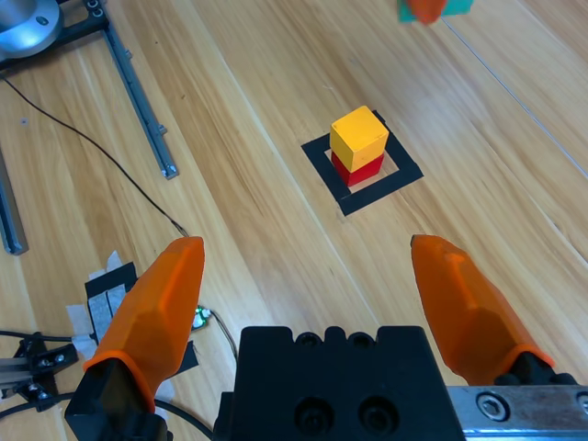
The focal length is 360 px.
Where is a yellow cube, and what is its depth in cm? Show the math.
Pixel: (358, 135)
Edges: (335, 153), (381, 123)
Size in the image = sqrt((381 - 335)**2 + (153 - 123)**2) = 55 px
Actual size ~ 5.3 cm
Depth = focal length * actual size / size in the image = 360 * 5.3 / 55 = 34.7 cm
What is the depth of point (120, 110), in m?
0.456
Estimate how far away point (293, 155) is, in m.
0.423
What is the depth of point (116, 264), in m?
0.391
